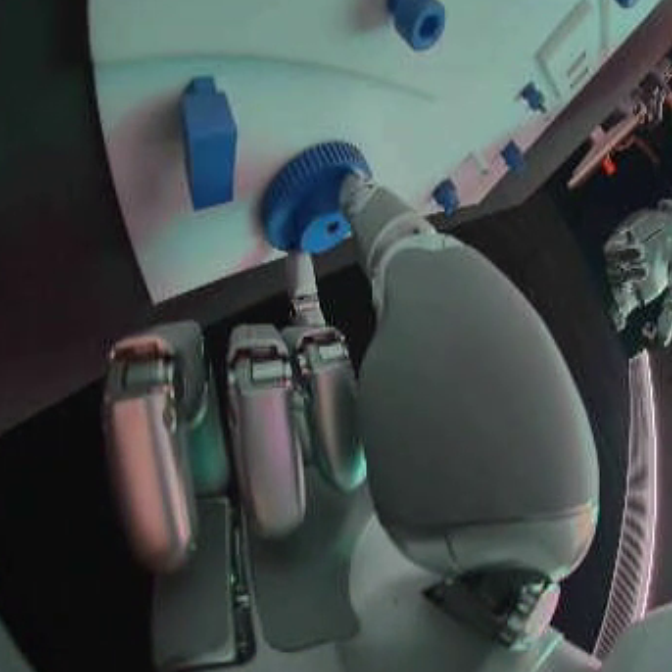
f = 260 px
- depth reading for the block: 0.049m
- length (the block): 0.030m
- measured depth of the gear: 0.117m
